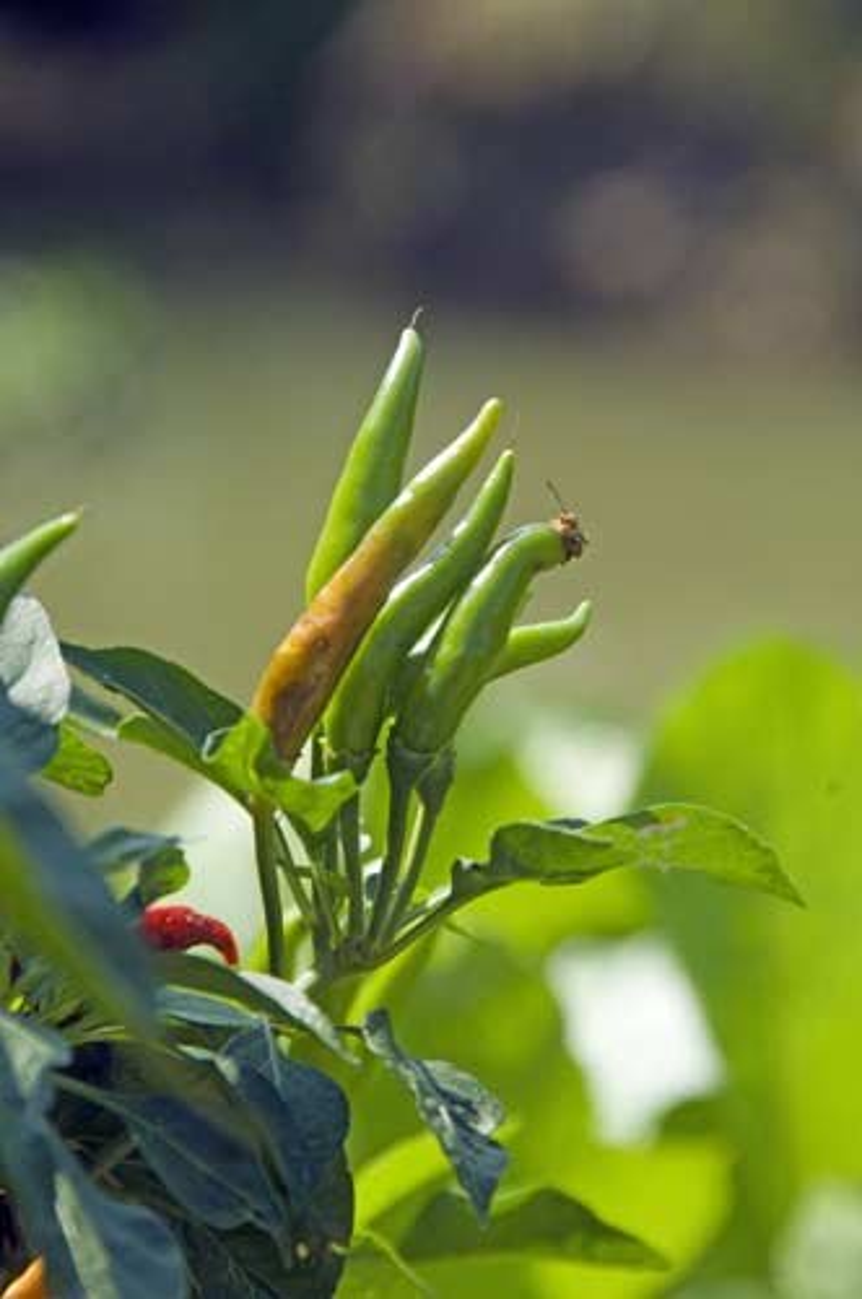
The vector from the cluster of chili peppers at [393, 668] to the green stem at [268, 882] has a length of 3.9 cm.
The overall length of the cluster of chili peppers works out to 10.5 cm.
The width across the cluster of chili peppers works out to 4.5 cm.
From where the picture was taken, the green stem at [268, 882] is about 69.6 cm away.
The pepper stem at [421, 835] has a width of 0.3 cm.
